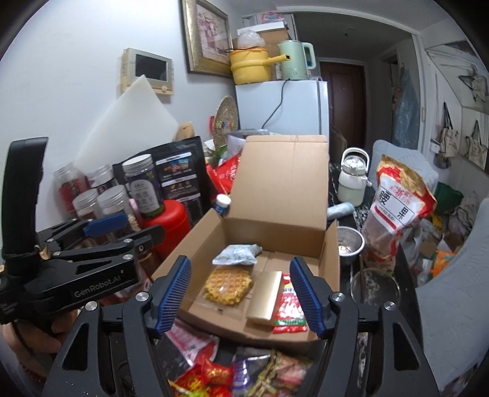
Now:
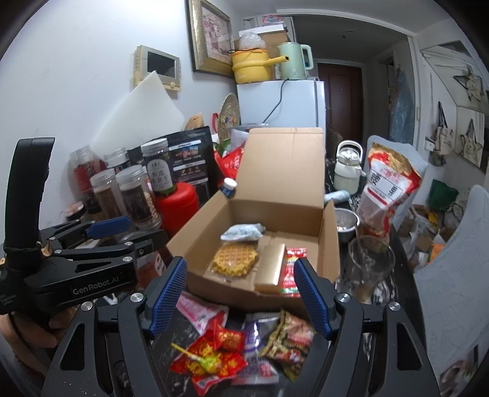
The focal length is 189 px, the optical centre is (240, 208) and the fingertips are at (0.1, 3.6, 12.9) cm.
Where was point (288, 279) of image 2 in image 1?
[283, 310]
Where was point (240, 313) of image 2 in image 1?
[232, 344]
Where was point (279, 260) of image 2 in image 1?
[274, 290]
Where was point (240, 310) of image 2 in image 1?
[231, 341]
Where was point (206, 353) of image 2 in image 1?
[195, 387]
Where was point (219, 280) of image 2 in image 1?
[210, 308]
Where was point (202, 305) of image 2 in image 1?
[192, 334]
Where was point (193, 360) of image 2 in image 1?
[181, 393]
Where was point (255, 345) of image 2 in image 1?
[244, 383]
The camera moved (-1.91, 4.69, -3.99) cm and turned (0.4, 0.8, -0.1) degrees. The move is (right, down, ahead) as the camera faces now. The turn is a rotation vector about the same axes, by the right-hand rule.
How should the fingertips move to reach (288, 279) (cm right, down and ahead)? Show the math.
Match in image 1: (283, 310)
Lens distortion: too large to triangulate
Depth ≈ 33.5 cm
Right of the camera ≈ 9.1 cm
Down from the camera ≈ 13.7 cm
From the fingertips = (right, down, depth) − fingertips = (9.1, 13.7, 33.5) − (0.1, 3.6, 12.9) = (9.0, 10.1, 20.6) cm
Would closing now pinch that exact spot? no
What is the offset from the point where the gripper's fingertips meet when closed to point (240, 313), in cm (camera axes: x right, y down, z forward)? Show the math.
Match in image 1: (232, 344)
Lens distortion: too large to triangulate
Depth ≈ 29.8 cm
Right of the camera ≈ 0.0 cm
Down from the camera ≈ 18.7 cm
From the fingertips = (right, down, depth) − fingertips = (0.0, 18.7, 29.8) − (0.1, 3.6, 12.9) = (-0.1, 15.1, 16.9) cm
Would closing now pinch that exact spot? no
